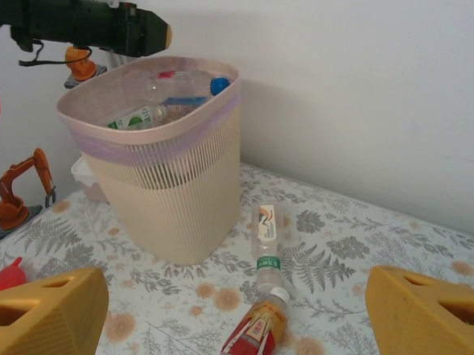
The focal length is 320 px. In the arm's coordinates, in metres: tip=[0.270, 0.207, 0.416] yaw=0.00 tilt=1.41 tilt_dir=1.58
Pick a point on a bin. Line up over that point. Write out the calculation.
Bin: at (168, 178)
Where the gripper would land: below the picture
Error right in the picture ~ -0.107 m
Error up in the picture ~ 0.293 m
Picture right, in the arm's axes = (cos(yaw), sin(yaw)) = (cos(0.00), sin(0.00)) = (1.000, 0.000)
Picture up, in the arm's axes = (-sin(yaw), cos(yaw)) = (0.000, 1.000)
Move = error right * picture right + error up * picture up = -0.107 * (1.000, 0.000) + 0.293 * (0.000, 1.000) = (-0.107, 0.293) m
Goal = tip + move = (0.270, 0.207) + (-0.107, 0.293) = (0.163, 0.500) m
Distance to move = sqrt((-0.107)**2 + 0.293**2) = 0.312 m
Lined up already (within 0.02 m)? 0.312 >= 0.02, so no
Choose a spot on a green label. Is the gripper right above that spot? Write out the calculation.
Green label: at (265, 261)
Where the gripper would land: below the picture
Error right in the picture ~ 0.020 m
Error up in the picture ~ 0.279 m
Picture right, in the arm's axes = (cos(yaw), sin(yaw)) = (cos(0.00), sin(0.00)) = (1.000, 0.000)
Picture up, in the arm's axes = (-sin(yaw), cos(yaw)) = (0.000, 1.000)
Move = error right * picture right + error up * picture up = 0.020 * (1.000, 0.000) + 0.279 * (0.000, 1.000) = (0.020, 0.279) m
Goal = tip + move = (0.270, 0.207) + (0.020, 0.279) = (0.290, 0.486) m
Distance to move = sqrt(0.020**2 + 0.279**2) = 0.280 m
Lined up (within 0.02 m)? 0.280 >= 0.02, so no
